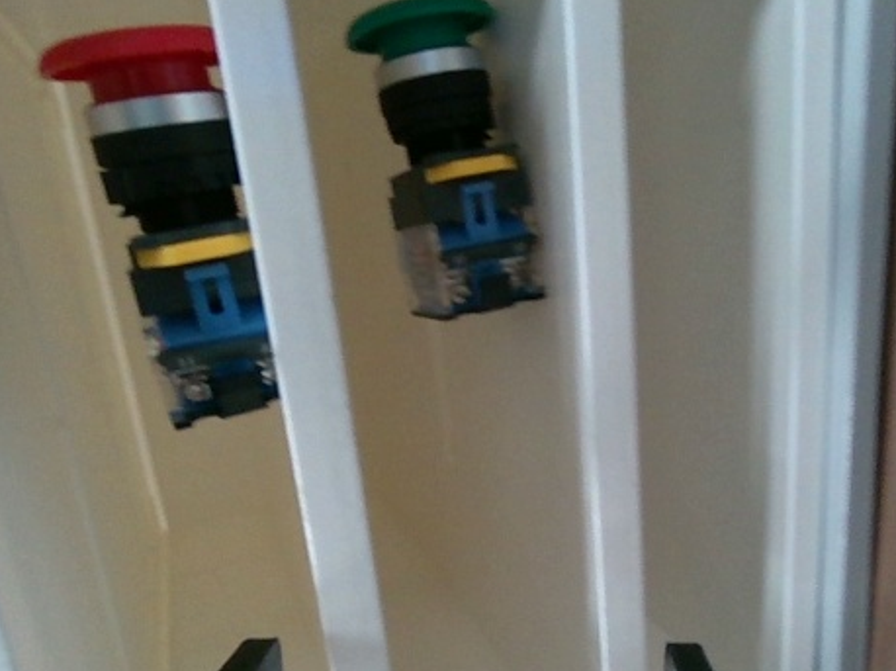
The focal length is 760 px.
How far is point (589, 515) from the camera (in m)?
0.184
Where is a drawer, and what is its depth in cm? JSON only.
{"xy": [288, 421], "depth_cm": 14.2}
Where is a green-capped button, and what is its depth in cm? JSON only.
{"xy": [421, 24], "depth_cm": 18.1}
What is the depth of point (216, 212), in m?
0.157
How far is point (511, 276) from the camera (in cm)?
20.0
